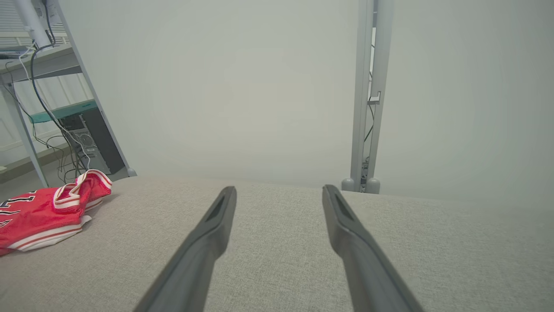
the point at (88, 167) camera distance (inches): 58
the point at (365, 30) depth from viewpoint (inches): 20
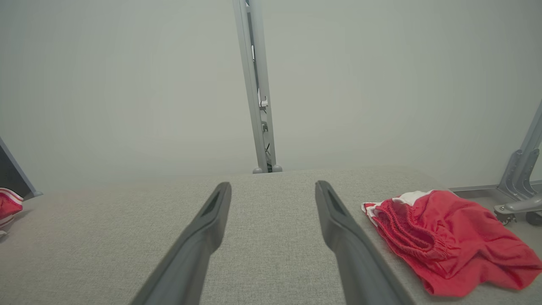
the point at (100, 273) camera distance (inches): 11
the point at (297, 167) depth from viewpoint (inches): 32
